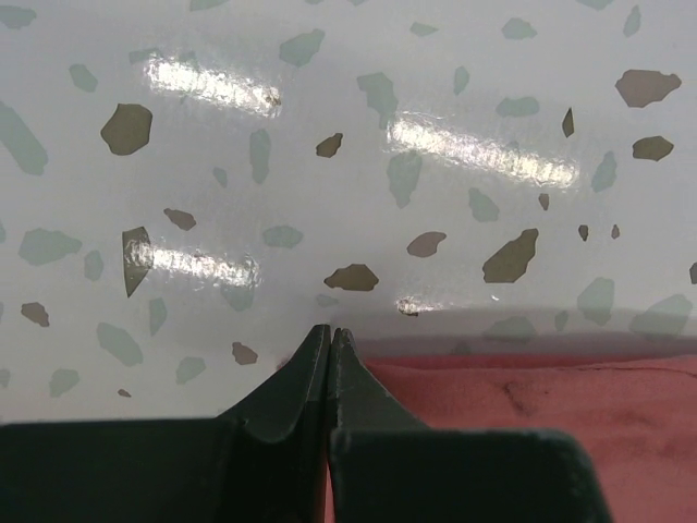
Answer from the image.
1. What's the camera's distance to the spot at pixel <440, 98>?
approx. 13.9 centimetres
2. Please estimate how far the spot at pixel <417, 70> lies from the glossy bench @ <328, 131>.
approx. 3.5 centimetres
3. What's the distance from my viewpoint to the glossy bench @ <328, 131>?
approx. 14.1 centimetres
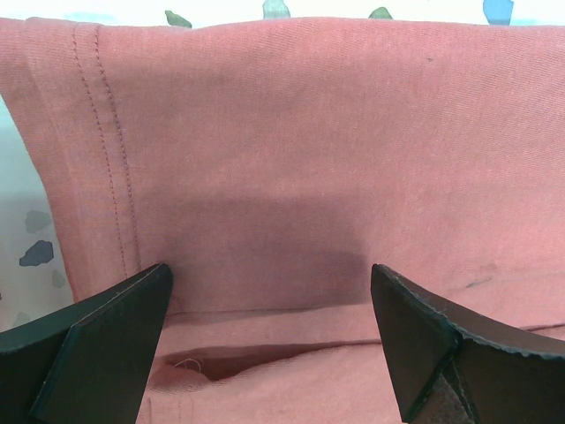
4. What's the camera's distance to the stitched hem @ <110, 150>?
approx. 12.4 centimetres
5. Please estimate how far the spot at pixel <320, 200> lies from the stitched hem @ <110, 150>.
approx. 8.3 centimetres
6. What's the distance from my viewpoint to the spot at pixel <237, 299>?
approx. 15.8 centimetres
